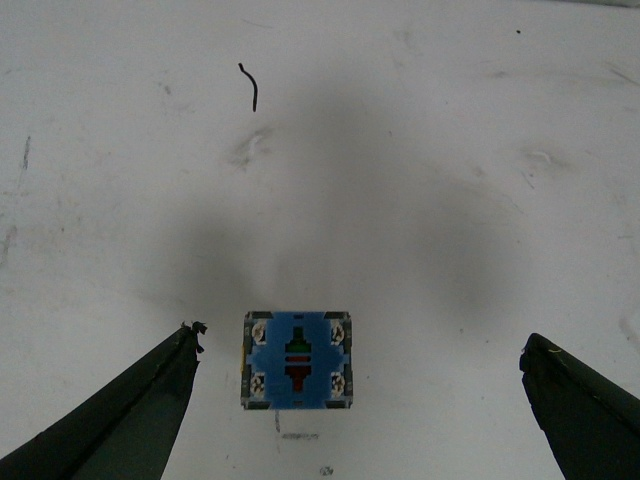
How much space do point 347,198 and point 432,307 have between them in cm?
7.3

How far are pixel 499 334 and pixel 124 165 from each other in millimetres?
216

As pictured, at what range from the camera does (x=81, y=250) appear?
199 millimetres

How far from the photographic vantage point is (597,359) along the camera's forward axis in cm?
20.2

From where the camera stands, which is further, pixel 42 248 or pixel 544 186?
pixel 544 186

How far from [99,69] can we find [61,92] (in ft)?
0.082

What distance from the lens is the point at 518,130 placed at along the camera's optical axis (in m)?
0.239

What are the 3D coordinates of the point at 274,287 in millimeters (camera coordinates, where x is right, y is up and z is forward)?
(-23, -21, 201)

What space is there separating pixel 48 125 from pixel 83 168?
0.034 metres

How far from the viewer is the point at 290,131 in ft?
0.747

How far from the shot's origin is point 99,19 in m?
0.241

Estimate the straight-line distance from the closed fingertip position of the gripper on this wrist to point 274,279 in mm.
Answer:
105

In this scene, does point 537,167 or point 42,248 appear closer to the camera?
point 42,248

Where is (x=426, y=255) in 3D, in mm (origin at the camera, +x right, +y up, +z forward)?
(56, -6, 212)

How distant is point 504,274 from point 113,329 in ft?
0.656

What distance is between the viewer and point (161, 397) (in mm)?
81

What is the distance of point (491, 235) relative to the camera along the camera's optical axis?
21.8 centimetres

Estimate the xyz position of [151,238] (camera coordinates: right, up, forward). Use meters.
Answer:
(-0.087, 0.003, 0.203)

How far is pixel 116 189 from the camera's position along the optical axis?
210 millimetres

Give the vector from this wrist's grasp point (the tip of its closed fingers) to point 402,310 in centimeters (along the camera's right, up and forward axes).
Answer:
(3.2, -1.2, 10.1)

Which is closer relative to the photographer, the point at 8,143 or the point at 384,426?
the point at 384,426

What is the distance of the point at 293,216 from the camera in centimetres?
21.2

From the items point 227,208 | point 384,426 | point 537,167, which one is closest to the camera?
point 384,426

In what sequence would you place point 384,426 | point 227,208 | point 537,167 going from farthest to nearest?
point 537,167
point 227,208
point 384,426

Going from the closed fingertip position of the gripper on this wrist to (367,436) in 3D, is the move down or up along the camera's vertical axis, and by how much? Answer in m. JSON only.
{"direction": "down", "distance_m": 0.068}

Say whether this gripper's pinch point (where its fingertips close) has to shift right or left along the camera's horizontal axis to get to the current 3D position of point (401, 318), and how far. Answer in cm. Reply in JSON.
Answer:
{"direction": "right", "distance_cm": 3.2}
